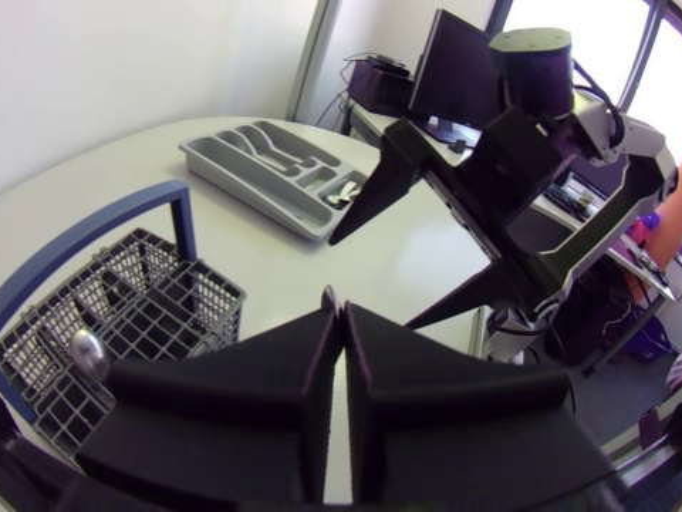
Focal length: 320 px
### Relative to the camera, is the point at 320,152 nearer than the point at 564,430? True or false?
false

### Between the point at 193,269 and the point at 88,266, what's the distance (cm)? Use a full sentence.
The point at 193,269 and the point at 88,266 sit about 11.0 cm from each other.

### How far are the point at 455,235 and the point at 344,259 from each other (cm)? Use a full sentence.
In the real scene, the point at 455,235 and the point at 344,259 are separated by 31.7 cm, point to point.

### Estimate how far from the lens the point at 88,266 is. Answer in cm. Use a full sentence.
The z-distance from the camera to the point at 88,266 is 23.9 cm.

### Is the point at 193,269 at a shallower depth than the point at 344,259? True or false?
true

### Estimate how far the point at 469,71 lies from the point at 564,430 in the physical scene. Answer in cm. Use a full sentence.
A straight line from the point at 564,430 to the point at 469,71 would be 144.3 cm long.

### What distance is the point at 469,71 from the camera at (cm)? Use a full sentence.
The estimated depth of the point at 469,71 from the camera is 112.3 cm.

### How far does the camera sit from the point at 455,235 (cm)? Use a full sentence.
Measured from the camera, the point at 455,235 is 71.8 cm away.

